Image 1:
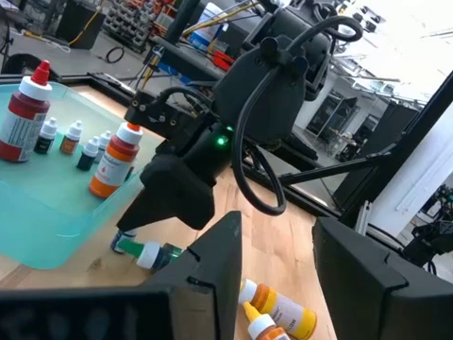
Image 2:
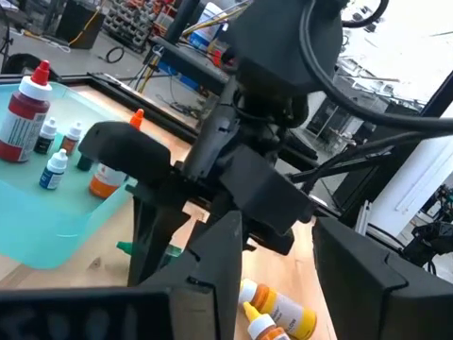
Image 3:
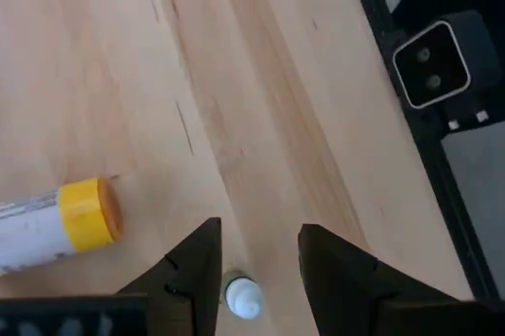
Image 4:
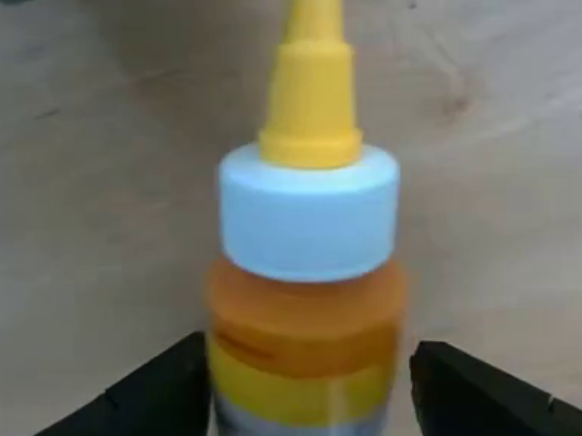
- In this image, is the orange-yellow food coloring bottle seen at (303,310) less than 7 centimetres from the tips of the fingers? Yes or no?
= Yes.
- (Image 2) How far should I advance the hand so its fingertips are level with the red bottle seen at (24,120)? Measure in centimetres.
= 24.4
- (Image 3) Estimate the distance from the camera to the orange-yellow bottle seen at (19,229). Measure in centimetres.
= 13.6
